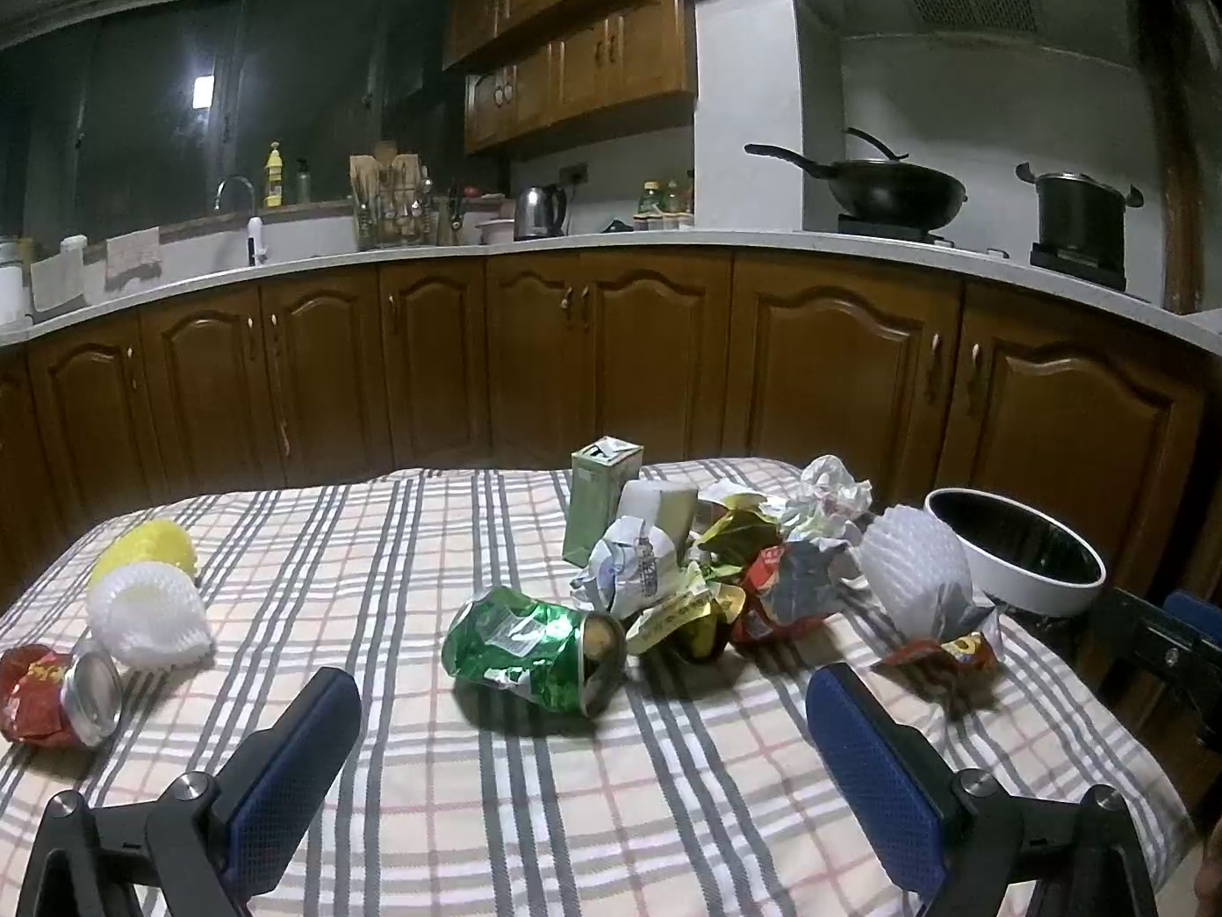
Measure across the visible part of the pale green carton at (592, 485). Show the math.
True span: about 8.9 cm
Opposite edges: (562, 545), (618, 438)
Span in the image = sqrt((618 - 562)^2 + (545 - 438)^2) = 121 px
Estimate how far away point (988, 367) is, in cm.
65.4
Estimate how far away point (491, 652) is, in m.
0.245
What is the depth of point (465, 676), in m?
0.249
